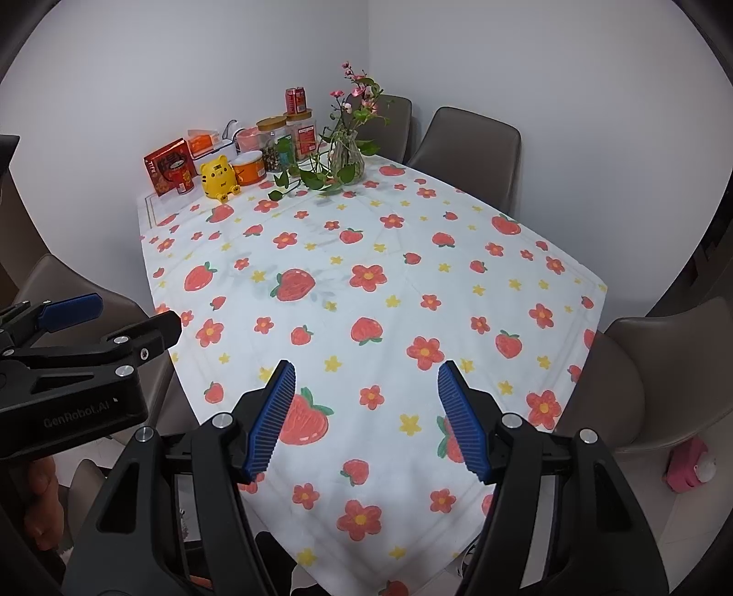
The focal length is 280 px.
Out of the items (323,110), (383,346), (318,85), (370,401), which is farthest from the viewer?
(323,110)

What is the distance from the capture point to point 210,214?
0.68 metres

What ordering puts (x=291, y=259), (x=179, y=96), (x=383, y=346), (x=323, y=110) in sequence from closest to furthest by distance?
(x=383, y=346), (x=291, y=259), (x=179, y=96), (x=323, y=110)

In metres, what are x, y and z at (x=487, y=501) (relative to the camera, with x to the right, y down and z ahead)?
(0.157, 0.268, 0.266)

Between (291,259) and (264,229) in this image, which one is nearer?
(291,259)

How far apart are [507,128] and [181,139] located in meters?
1.30

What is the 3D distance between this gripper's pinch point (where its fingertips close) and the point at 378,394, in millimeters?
267

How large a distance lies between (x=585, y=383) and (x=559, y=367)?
0.46 meters

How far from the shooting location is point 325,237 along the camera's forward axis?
59.3 cm

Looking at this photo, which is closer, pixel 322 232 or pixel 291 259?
pixel 291 259

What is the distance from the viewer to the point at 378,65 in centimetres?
112.5

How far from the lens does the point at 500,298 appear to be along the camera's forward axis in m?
0.48

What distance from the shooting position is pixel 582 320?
1.439ft

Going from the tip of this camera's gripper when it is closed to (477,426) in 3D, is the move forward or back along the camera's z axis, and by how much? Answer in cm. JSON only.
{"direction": "back", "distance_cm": 4.9}

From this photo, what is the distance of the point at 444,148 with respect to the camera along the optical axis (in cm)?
105.5

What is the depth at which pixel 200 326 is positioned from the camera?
0.45 metres

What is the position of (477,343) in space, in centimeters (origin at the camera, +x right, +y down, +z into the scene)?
(18.0, 7.7, 42.3)

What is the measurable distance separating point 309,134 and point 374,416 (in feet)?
2.81

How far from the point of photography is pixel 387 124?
1.11 m

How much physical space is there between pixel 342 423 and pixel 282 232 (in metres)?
0.44

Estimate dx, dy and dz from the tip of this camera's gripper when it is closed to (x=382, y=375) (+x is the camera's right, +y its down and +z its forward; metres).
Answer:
(0.024, 0.080, 0.264)

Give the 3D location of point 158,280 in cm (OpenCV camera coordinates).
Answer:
(-48.2, -3.3, 52.5)

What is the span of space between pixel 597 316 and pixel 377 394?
485 millimetres

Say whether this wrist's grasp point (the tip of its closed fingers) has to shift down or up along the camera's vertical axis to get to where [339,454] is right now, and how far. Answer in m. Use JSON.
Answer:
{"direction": "down", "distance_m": 0.169}

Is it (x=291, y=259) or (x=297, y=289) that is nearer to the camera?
(x=297, y=289)

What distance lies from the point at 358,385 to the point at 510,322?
0.922 ft

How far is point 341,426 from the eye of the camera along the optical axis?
1.136ft
